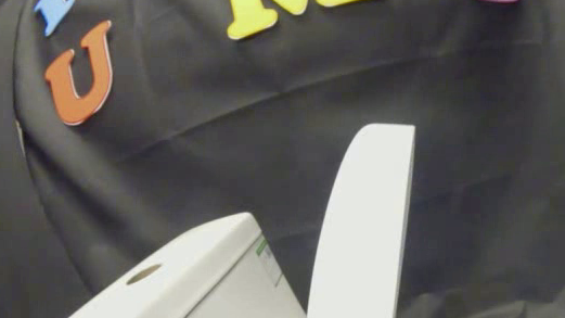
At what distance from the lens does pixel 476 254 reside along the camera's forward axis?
83.5cm

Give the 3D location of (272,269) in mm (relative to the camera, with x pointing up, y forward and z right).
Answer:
(-183, 493, -19)

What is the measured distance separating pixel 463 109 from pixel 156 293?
0.78 m

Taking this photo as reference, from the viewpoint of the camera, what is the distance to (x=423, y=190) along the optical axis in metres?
0.84

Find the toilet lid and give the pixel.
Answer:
[360,262]

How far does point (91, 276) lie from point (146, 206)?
1.379 feet

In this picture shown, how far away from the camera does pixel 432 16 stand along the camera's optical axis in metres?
0.73

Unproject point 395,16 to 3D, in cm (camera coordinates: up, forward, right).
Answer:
(40.7, 74.8, 22.9)

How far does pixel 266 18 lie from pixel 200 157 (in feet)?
1.44

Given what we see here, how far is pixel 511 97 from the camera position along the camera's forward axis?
28.44 inches

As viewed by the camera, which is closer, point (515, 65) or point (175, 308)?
point (175, 308)

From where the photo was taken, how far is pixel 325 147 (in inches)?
34.19

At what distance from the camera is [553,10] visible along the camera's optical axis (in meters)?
0.61

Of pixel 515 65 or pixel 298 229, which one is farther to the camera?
pixel 298 229

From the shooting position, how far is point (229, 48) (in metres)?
0.84

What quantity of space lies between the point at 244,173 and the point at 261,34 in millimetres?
412

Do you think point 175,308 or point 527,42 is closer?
point 175,308

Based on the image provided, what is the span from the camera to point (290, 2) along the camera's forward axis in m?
0.78
